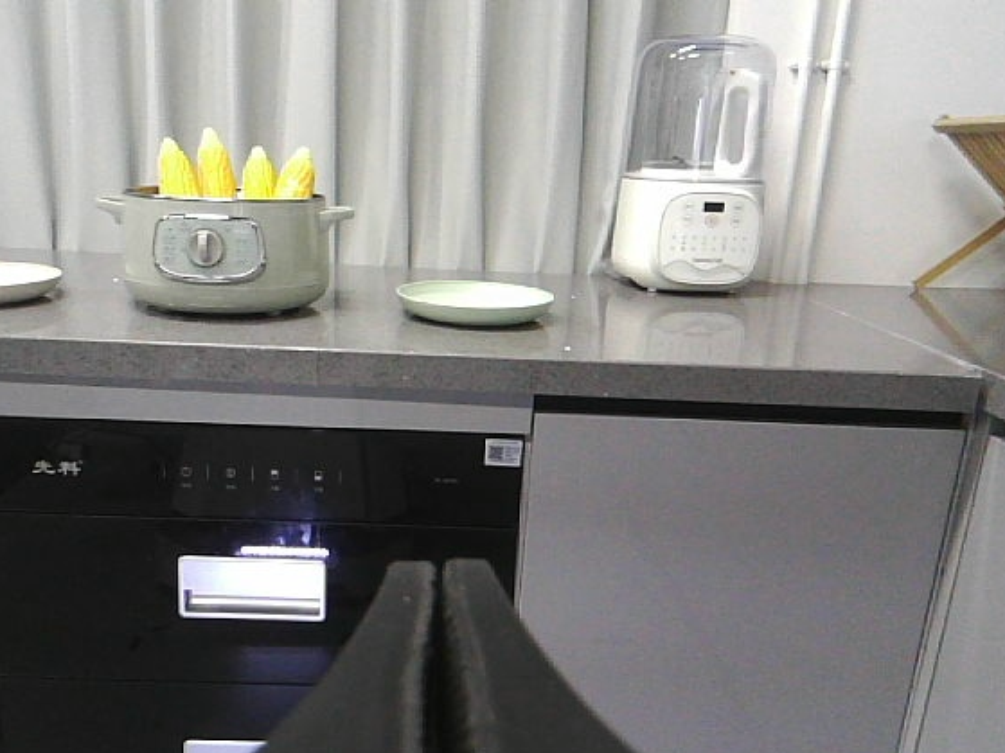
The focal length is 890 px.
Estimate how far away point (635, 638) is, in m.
1.026
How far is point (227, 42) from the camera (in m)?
1.399
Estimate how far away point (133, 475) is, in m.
0.964
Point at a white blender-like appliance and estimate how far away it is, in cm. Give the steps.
Location: (693, 166)
Opposite edges: (681, 290), (698, 37)
Size in pixels = sqrt((698 - 681)^2 + (290 - 37)^2) = 254 px
Physical size ≈ 36.8 cm
Depth = focal length * physical size / size in pixels = 890 * 36.8 / 254 = 128.9 cm
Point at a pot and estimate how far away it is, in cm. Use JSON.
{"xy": [222, 252], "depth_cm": 97.6}
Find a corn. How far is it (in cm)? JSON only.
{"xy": [254, 177], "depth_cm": 114.2}
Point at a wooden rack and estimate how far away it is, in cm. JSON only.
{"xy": [982, 151], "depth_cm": 138.1}
